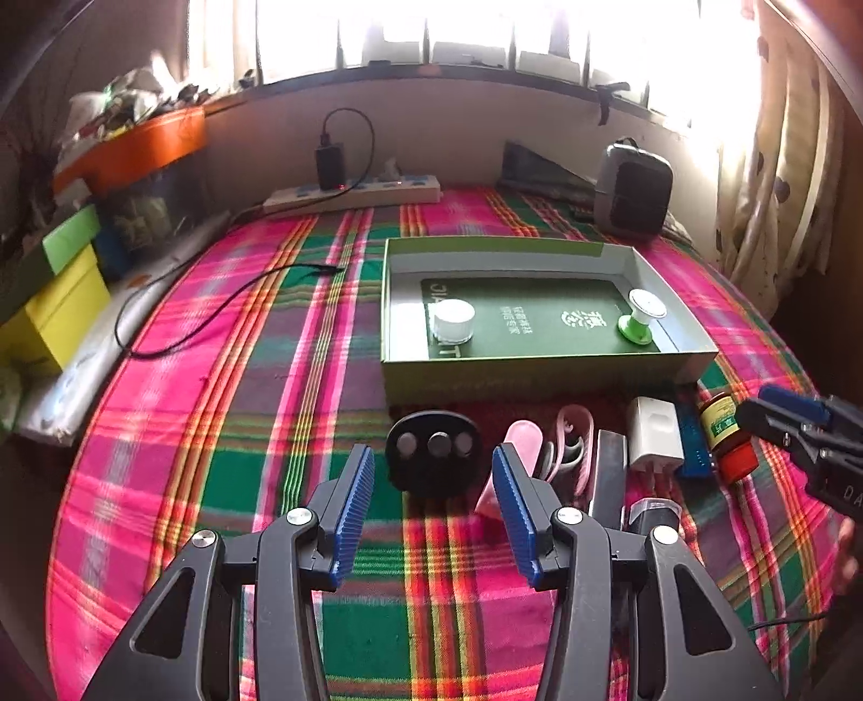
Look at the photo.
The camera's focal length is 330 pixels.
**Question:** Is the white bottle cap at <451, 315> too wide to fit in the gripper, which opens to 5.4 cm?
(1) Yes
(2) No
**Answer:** (2) No

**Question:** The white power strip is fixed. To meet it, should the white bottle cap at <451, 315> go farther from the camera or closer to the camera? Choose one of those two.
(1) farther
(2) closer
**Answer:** (1) farther

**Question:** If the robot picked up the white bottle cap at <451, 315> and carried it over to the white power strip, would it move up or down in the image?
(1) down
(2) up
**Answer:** (2) up

